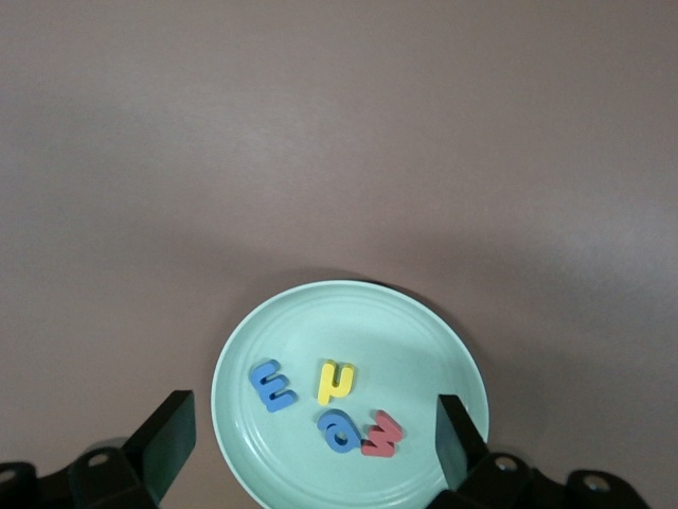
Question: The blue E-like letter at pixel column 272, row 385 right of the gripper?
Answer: Nope.

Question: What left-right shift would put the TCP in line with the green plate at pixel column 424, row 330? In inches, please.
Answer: 2.7 right

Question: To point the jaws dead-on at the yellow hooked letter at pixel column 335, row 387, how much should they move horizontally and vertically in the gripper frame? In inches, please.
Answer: 0.2 right, then 1.8 down

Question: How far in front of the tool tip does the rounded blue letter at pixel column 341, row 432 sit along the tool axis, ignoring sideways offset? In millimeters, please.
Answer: 143

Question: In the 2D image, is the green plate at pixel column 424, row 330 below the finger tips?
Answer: Nope.

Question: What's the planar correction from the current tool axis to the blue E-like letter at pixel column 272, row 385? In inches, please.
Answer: 1.7 left, then 1.8 down

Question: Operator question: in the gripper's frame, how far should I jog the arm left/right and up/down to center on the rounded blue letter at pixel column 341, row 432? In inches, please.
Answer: 0.4 right, then 3.3 down

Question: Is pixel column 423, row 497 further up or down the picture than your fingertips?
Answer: Down.

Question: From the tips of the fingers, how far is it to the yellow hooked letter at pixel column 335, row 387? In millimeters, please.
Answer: 144

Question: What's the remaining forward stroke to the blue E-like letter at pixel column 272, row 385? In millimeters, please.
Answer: 145

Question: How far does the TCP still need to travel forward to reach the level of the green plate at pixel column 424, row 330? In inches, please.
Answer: 5.1

